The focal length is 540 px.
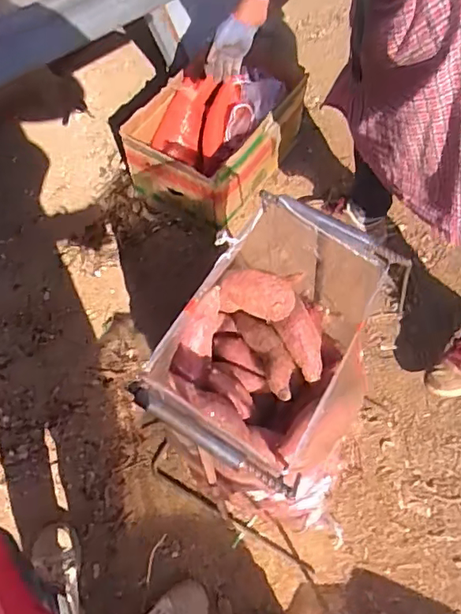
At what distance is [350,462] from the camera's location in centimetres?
114.8

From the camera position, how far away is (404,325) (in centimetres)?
130.8

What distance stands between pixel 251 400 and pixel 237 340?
4.36 inches

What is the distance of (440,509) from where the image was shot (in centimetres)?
110.4

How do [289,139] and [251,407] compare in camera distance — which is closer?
[251,407]

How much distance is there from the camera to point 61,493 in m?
1.188

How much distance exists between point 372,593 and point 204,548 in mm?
335

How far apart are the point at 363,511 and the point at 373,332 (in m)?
0.407

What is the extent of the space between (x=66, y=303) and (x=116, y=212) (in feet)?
0.923

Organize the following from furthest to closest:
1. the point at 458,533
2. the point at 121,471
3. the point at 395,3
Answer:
the point at 121,471
the point at 458,533
the point at 395,3

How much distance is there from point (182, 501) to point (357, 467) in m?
0.375

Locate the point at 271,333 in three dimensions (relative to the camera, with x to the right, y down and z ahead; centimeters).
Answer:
(5.9, 3.6, 76.4)

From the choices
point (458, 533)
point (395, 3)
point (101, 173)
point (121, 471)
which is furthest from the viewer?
point (101, 173)

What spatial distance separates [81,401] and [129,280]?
328mm

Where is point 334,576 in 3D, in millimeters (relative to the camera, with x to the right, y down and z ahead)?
(203, 525, 1068)

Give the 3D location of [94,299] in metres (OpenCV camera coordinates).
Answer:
(-0.337, -0.019, 1.345)

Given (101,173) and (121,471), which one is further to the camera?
(101,173)

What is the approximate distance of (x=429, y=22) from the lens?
0.673 metres

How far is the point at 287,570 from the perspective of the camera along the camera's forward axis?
3.545 feet

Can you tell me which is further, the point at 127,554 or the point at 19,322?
the point at 19,322

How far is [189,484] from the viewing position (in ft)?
3.807

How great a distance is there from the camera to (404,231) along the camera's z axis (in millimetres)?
1413

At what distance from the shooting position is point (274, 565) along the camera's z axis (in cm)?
108.6
